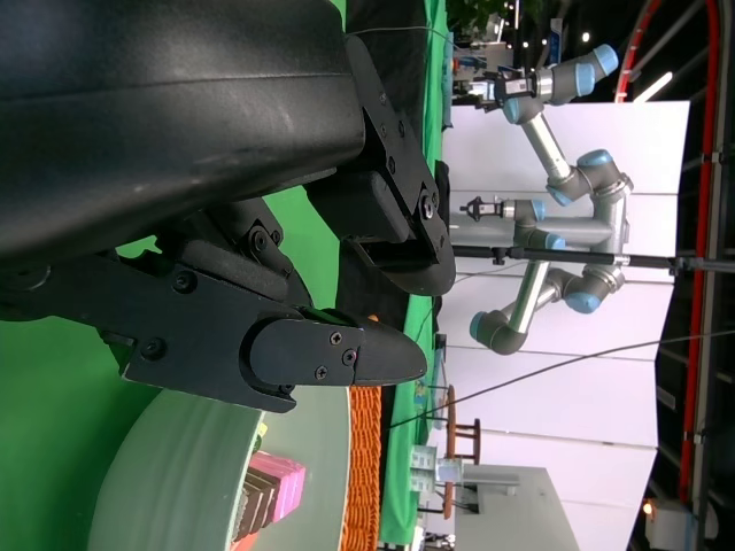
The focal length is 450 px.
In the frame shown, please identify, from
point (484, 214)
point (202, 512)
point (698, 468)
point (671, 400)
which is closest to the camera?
point (202, 512)

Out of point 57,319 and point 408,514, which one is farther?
point 408,514

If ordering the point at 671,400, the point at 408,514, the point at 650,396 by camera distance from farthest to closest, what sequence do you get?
the point at 671,400, the point at 650,396, the point at 408,514

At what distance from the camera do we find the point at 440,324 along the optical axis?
2300 millimetres

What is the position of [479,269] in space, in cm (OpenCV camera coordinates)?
(50.5, -3.5, 217.5)

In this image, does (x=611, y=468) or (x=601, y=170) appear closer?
(x=601, y=170)

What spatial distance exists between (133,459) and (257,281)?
0.461ft

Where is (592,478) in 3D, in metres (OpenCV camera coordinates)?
(1.071, 0.994, 2.191)

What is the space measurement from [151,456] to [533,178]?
7.186 feet

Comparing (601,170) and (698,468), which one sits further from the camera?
(698,468)

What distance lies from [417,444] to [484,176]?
4.706ft

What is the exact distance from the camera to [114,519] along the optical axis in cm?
18.5

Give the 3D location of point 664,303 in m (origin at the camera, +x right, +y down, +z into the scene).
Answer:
(1.317, 0.123, 2.022)

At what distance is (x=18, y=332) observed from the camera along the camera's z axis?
17.6 cm

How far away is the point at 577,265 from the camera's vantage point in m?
1.886

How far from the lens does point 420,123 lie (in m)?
0.961

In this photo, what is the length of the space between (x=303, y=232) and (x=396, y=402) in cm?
62.2

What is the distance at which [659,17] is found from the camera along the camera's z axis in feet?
16.567

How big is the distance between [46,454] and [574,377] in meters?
2.322

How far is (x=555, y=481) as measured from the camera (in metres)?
2.230

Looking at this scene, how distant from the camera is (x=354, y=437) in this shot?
20.63 inches

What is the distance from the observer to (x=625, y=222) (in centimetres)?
177.1

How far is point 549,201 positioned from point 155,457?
2100 mm
